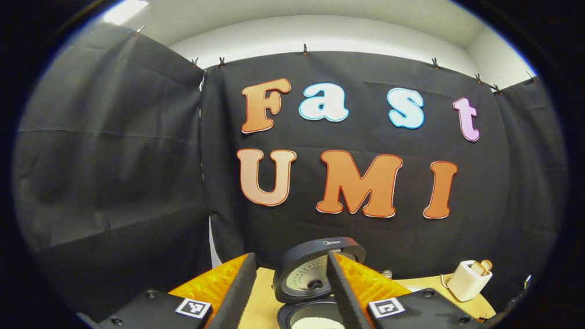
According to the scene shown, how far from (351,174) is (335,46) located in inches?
33.47

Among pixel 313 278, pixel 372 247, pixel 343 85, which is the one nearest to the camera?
pixel 313 278

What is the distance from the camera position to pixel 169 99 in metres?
0.781

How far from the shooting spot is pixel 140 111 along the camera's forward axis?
60.0 centimetres

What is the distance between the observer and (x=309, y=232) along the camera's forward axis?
80.4cm

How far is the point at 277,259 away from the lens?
2.808ft

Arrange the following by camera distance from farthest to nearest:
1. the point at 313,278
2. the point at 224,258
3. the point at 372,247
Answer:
the point at 224,258, the point at 372,247, the point at 313,278

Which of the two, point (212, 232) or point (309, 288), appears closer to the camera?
point (309, 288)

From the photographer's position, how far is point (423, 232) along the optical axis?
660 mm

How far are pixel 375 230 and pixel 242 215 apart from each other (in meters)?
0.694

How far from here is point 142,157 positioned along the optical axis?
2.001 ft

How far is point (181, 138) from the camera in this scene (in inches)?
34.01

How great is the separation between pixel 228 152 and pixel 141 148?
48.9cm

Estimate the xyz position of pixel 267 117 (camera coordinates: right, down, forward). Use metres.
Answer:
(-0.125, -0.269, 0.906)

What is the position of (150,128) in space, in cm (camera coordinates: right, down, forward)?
(-64.8, -20.5, 66.0)

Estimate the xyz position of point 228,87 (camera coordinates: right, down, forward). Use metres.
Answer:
(-0.380, -0.541, 1.001)

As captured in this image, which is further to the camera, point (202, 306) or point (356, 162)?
point (356, 162)

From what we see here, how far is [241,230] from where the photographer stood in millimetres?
982

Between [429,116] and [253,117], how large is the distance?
2.943ft

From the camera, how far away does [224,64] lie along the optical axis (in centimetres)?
104.6

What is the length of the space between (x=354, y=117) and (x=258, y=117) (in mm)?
472

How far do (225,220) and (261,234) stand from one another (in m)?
0.248
